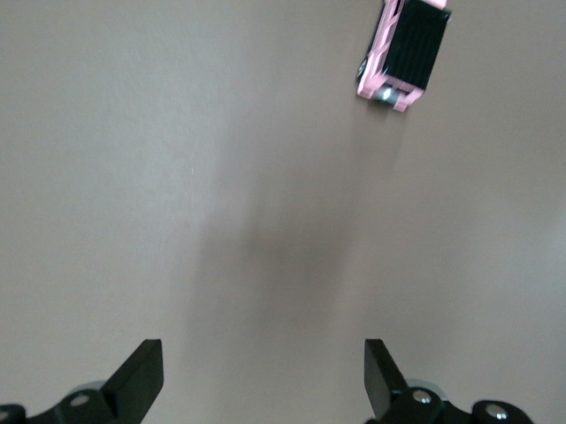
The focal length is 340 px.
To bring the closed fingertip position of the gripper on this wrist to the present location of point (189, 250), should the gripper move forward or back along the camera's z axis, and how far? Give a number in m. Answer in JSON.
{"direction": "forward", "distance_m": 0.144}

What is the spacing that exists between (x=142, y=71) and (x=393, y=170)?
0.24m

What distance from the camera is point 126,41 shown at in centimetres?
28.3

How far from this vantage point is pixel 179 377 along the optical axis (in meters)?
0.32

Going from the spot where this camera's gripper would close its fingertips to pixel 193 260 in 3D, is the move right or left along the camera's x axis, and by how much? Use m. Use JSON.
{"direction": "left", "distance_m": 0.073}

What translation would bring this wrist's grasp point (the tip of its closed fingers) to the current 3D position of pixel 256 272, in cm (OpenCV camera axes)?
(-1.7, -0.9, 15.6)

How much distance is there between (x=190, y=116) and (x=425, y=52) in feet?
0.67

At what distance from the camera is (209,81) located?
29.7cm

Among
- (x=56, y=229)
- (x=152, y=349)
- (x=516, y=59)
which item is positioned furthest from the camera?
(x=516, y=59)

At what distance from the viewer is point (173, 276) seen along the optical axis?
30.8cm

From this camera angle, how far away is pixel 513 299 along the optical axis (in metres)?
0.37

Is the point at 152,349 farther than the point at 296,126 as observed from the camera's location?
No

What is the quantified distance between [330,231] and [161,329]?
18.0 centimetres

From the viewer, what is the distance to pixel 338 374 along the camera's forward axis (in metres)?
0.34

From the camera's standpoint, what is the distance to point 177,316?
0.31 meters

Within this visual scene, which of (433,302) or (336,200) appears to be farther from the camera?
(433,302)

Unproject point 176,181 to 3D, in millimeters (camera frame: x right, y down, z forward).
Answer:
(-96, -30, 301)

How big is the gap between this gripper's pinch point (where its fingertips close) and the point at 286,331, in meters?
0.17

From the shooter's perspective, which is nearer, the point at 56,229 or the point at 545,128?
the point at 56,229

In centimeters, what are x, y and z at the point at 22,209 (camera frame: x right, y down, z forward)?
(-21.9, -0.5, 28.2)

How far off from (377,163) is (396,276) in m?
0.11

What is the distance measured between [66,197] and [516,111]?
1.432 feet

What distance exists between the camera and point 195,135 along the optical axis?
300 millimetres

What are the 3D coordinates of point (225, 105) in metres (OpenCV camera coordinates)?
(-0.053, -0.097, 0.301)

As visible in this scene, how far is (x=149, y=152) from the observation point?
0.29 m

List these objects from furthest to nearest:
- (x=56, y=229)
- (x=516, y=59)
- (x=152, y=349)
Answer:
1. (x=516, y=59)
2. (x=56, y=229)
3. (x=152, y=349)

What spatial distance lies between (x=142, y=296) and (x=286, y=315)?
134mm
